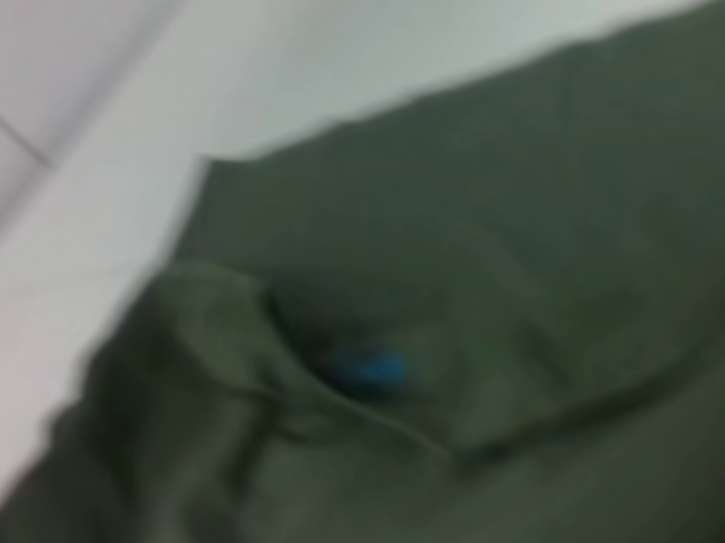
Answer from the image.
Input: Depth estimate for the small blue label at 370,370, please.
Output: About 45.5 centimetres.
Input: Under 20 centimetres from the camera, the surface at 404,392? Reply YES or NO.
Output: NO.
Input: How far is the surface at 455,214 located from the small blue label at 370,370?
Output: About 10.6 centimetres.
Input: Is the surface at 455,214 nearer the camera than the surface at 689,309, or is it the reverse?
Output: The surface at 689,309.
